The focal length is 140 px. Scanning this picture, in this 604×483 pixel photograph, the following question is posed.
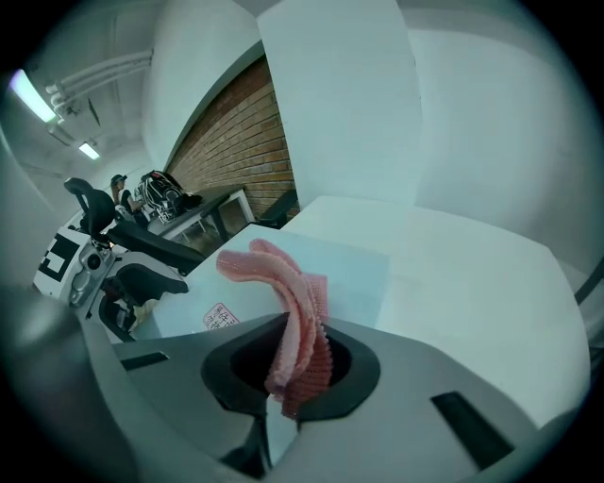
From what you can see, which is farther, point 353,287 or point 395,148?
point 395,148

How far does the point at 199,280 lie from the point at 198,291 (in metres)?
0.021

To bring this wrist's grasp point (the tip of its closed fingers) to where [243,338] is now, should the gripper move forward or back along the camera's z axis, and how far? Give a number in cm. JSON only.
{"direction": "back", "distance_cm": 4.3}

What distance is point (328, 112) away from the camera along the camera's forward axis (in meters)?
0.307

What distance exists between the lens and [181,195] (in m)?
0.883

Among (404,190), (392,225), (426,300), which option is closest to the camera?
(426,300)

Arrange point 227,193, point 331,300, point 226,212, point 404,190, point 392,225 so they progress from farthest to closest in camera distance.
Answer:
point 226,212
point 227,193
point 404,190
point 392,225
point 331,300

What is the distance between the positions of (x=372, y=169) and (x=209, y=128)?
1.318m

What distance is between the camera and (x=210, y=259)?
205mm

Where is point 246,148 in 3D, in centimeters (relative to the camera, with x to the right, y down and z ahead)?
(-36.5, -62.0, 80.7)

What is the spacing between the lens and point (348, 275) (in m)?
0.146

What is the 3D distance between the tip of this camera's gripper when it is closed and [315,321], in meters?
0.026

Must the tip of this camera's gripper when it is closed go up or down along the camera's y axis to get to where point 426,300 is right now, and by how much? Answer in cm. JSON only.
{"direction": "down", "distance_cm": 2.7}

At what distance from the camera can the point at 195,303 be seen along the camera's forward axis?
142mm

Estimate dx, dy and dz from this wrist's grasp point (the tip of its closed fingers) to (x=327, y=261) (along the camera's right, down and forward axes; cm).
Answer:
(3.8, -3.0, 6.1)

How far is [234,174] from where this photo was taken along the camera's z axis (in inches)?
41.27

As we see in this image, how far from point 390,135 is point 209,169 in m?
1.596

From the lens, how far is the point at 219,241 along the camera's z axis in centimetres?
203.0

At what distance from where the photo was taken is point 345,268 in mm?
155

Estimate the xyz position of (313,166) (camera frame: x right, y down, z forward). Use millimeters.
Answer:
(40, -255, 445)

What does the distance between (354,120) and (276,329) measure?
1.471 ft

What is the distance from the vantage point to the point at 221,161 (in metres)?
1.045

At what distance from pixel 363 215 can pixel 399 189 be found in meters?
0.133

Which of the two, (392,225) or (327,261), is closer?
(327,261)

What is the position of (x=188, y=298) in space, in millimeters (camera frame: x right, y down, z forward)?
(-146, 73, 147)

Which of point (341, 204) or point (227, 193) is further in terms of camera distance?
point (227, 193)

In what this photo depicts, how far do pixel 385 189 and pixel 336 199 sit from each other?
0.151m
